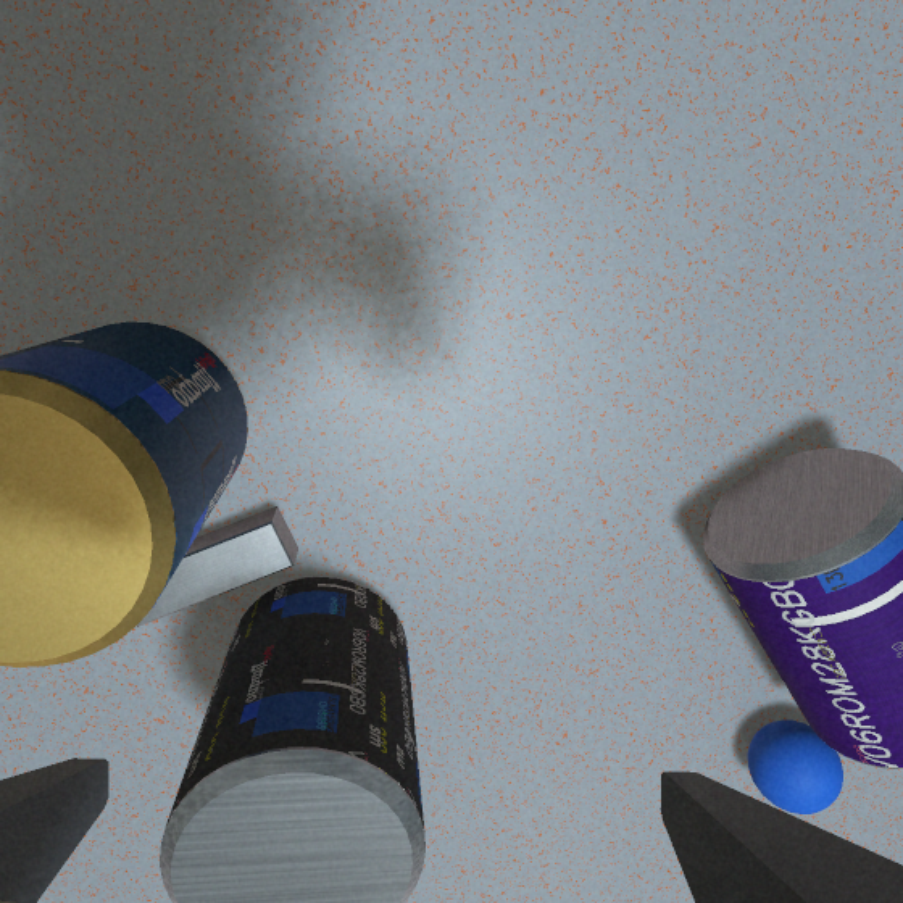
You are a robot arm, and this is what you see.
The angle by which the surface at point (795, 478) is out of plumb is 0 degrees.
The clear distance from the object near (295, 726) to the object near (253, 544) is 1.1 cm.
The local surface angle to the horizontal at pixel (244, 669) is 90 degrees.
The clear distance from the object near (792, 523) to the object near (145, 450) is 18.2 cm.
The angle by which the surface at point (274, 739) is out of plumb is 0 degrees.
